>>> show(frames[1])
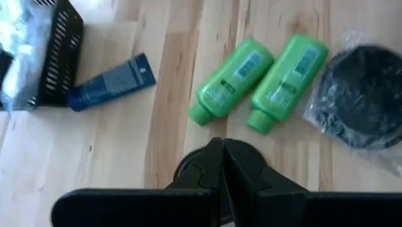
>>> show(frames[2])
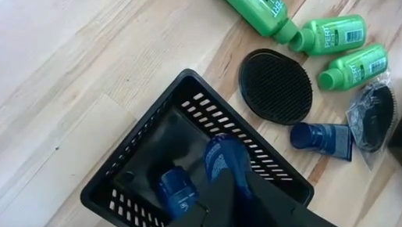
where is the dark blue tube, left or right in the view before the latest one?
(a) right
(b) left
(b)

